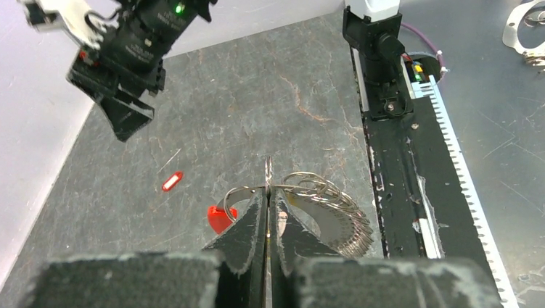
> Depth-wise, how much farther is the surface at column 349, row 59 than the surface at column 537, row 234?
276 mm.
> Say the depth of the surface at column 133, row 205.
605 mm.
> Work out how far the surface at column 458, row 156 is from the camera's viewpoint.
456 mm.
> Work out how far the surface at column 96, row 250 is from the surface at column 349, row 59.
613 mm.
> For this image, determine the depth of the surface at column 386, row 83.
554 mm.
